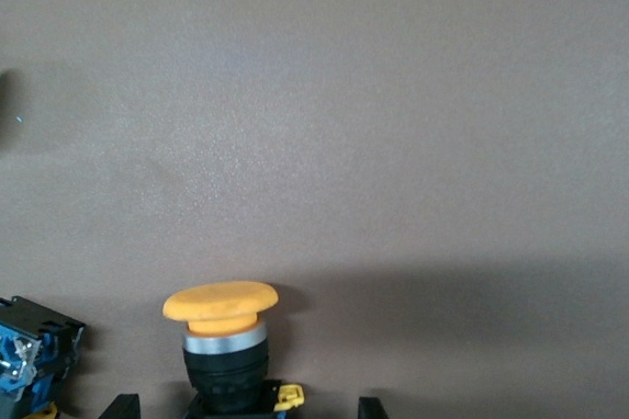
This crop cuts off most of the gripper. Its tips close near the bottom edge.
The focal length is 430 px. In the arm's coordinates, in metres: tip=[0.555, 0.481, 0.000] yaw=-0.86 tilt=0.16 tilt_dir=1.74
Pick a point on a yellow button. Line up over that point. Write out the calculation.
Yellow button: pixel (222, 365)
Where the gripper would land: (252, 410)
Error right in the picture: about -0.004 m
Error up in the picture: about 0.025 m
Picture right, in the arm's axes = (cos(yaw), sin(yaw)) = (cos(-0.86), sin(-0.86)) = (0.652, -0.758)
Picture up, in the arm's axes = (-sin(yaw), cos(yaw)) = (0.758, 0.652)
Move = error right * picture right + error up * picture up = -0.004 * (0.652, -0.758) + 0.025 * (0.758, 0.652) = (0.016, 0.019) m
Target = tip + move = (0.555, 0.481) + (0.016, 0.019) = (0.571, 0.500) m
Distance to move = sqrt(0.016^2 + 0.019^2) = 0.025 m
Lined up already (within 0.02 m)? 0.025 >= 0.02, so no
